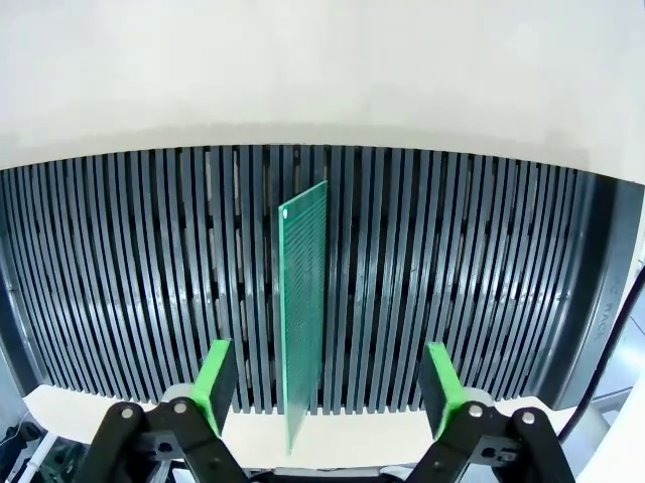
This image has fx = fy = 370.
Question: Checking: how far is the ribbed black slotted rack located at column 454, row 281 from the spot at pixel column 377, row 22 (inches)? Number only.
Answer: 6

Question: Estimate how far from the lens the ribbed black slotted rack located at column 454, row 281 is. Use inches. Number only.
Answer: 8

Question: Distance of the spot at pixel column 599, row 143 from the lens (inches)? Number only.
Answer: 8

